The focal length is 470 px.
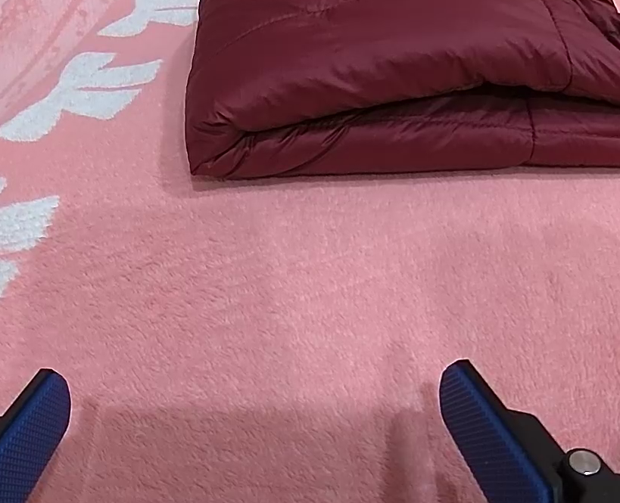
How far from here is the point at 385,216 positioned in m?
0.183

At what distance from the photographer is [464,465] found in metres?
0.117

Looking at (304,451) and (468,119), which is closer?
(304,451)

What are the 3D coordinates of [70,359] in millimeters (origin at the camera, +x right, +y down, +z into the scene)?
(-80, 38, 140)

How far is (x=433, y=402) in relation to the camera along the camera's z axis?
0.431 ft

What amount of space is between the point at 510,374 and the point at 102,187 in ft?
0.621

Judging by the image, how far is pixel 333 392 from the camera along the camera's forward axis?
135 millimetres

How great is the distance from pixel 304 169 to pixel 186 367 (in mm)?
97

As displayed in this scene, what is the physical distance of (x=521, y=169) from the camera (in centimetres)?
20.0

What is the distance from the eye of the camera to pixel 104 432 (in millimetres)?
124

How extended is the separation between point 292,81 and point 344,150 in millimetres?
36

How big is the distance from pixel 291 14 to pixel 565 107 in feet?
0.439

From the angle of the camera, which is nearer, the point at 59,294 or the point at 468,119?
the point at 59,294

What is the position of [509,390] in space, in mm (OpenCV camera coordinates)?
(63, 43, 131)

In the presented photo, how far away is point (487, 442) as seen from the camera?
0.294ft

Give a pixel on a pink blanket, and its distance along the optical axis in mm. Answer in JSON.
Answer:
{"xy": [253, 287], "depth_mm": 162}

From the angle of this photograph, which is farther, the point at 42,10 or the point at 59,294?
the point at 42,10

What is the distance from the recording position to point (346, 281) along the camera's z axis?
6.40 inches
